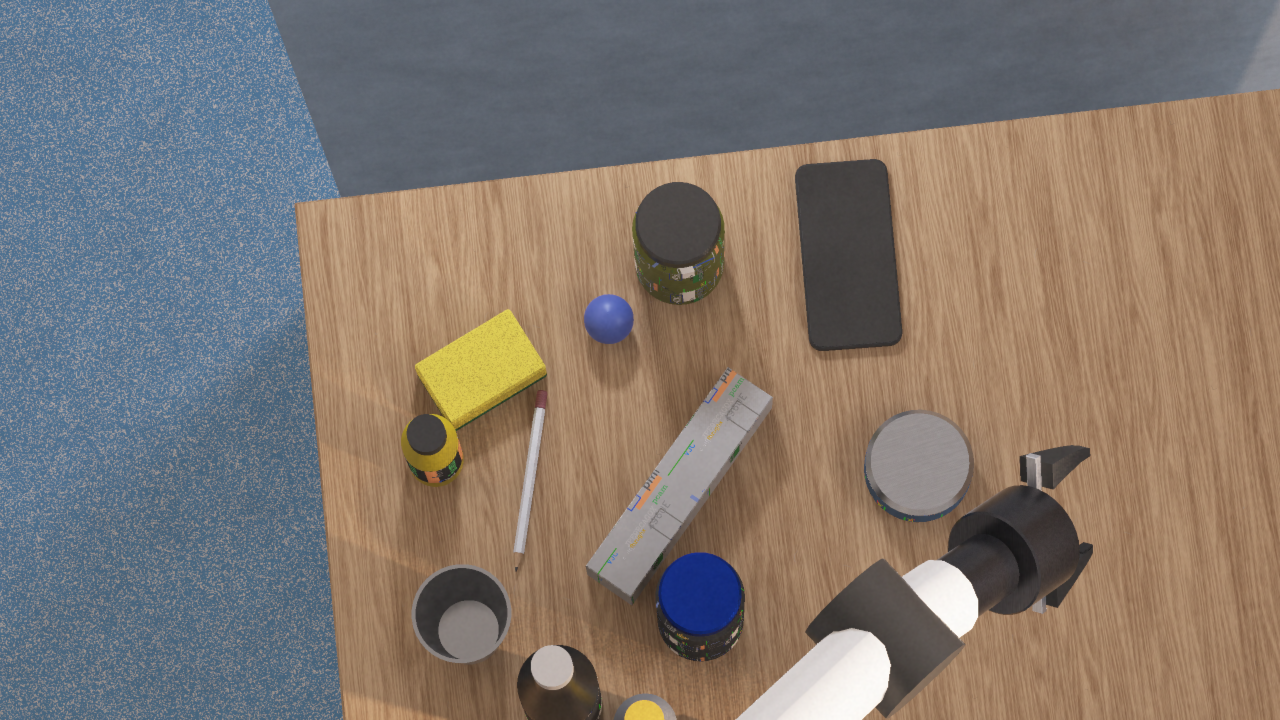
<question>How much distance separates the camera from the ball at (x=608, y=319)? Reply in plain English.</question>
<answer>The picture puts the ball at (x=608, y=319) at a depth of 2.74 metres.</answer>
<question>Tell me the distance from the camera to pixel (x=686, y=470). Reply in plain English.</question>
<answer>In this image, the depth of pixel (x=686, y=470) is roughly 2.71 metres.</answer>
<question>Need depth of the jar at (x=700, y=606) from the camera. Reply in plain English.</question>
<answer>The range from the camera to the jar at (x=700, y=606) is 2.60 metres.</answer>
